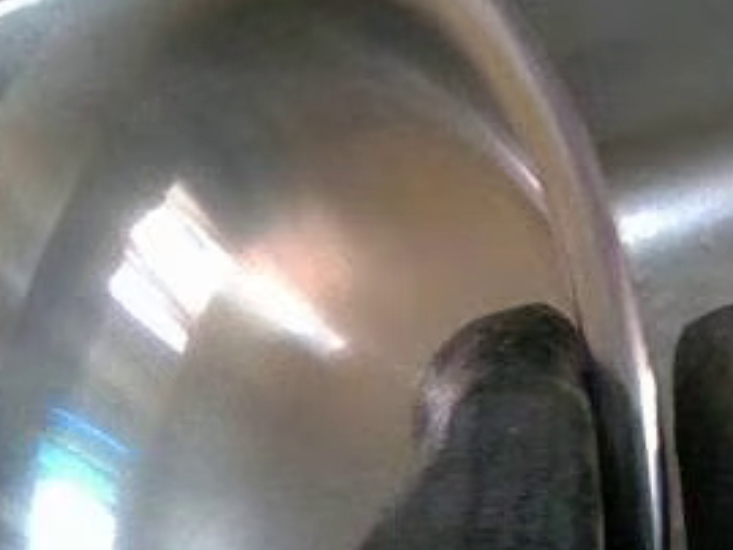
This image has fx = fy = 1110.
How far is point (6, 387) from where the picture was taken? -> The depth is 19.2 centimetres.
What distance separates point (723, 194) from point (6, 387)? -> About 22.7 centimetres, straight-line.
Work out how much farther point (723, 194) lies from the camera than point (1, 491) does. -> Approximately 14.2 centimetres.
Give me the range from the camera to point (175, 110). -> I'd estimate 16.9 centimetres.
